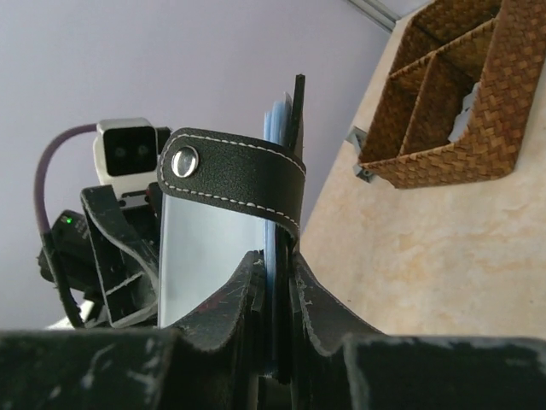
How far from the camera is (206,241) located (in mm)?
148

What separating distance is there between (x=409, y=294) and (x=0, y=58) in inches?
30.12

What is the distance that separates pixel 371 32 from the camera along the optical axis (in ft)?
2.76

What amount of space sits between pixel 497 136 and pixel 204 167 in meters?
0.36

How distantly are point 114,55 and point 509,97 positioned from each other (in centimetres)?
65.7

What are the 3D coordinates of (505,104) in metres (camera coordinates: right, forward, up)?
(0.242, 0.372, 0.104)

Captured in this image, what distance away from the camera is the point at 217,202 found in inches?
4.45

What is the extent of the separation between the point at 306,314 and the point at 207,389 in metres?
0.04

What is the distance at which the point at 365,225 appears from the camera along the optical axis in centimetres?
58.8

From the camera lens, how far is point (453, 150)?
36.9cm

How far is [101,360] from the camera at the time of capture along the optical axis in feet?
0.11

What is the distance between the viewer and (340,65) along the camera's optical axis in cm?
83.0

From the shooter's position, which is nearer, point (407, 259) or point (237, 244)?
point (237, 244)

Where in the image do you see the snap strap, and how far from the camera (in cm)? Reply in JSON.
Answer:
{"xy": [232, 175], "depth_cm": 11.2}

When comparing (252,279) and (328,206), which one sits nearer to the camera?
(252,279)

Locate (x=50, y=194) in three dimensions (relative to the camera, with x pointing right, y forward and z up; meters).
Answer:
(-0.415, 0.699, 0.020)

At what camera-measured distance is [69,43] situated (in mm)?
678

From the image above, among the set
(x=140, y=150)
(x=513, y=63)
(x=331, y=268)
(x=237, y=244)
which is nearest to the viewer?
(x=237, y=244)
